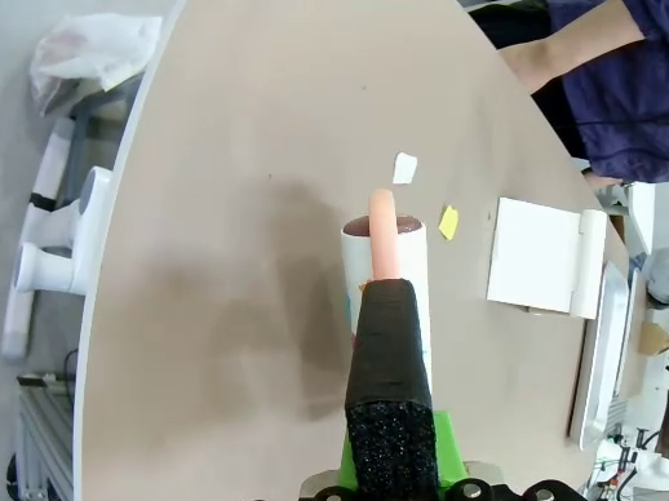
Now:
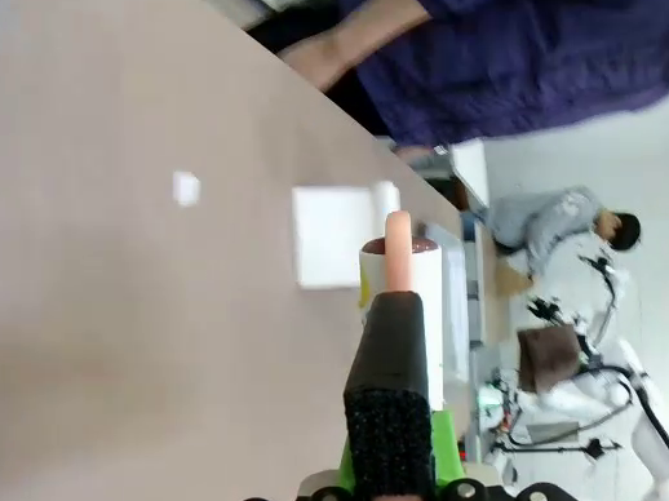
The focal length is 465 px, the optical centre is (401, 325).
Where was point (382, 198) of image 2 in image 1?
[589, 227]
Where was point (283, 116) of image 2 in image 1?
[496, 116]
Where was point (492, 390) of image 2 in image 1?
[612, 445]
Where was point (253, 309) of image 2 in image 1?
[440, 314]
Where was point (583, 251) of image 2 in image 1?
out of view
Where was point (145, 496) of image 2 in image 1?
[282, 495]
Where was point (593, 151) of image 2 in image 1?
out of view
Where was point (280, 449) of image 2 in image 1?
hidden
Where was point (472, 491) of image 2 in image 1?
on the gripper
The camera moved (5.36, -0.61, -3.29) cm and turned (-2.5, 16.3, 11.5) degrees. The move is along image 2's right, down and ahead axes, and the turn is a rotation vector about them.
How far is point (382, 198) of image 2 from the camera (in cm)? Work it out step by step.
Same point in image 1: (589, 227)
Lens distortion: too large to triangulate
Estimated depth ≈ 48.8 cm
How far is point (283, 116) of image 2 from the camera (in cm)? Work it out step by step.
Same point in image 1: (496, 116)
Lens distortion: too large to triangulate
Estimated depth ≈ 45.1 cm
